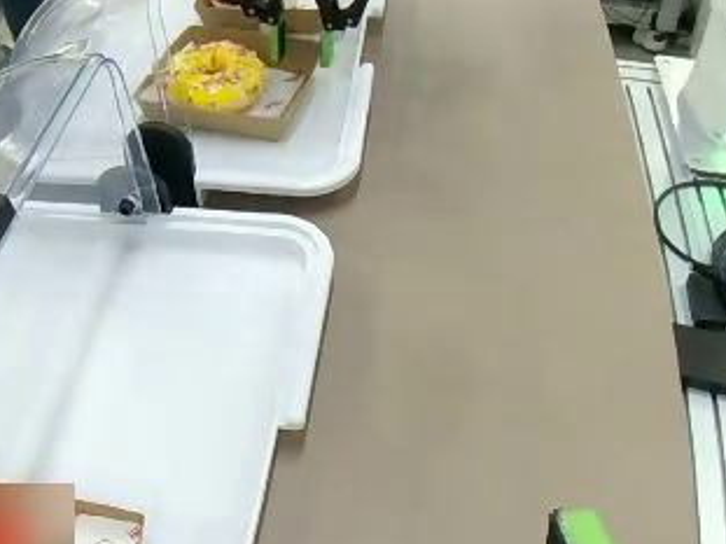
[INFO] the point at (199, 169) observed depth: 0.661 metres
[INFO] closer one (the point at (640, 243), the point at (526, 505)): The point at (526, 505)
[INFO] extra camera distance the point at (678, 309) compared to the point at (50, 241): 0.167 metres
[INFO] larger camera distance the point at (479, 22) or the point at (363, 374): The point at (479, 22)
[INFO] direct distance the point at (50, 241)–the point at (363, 374): 0.265 metres
[INFO] Distance (the point at (479, 22), the point at (640, 243)): 0.337 metres
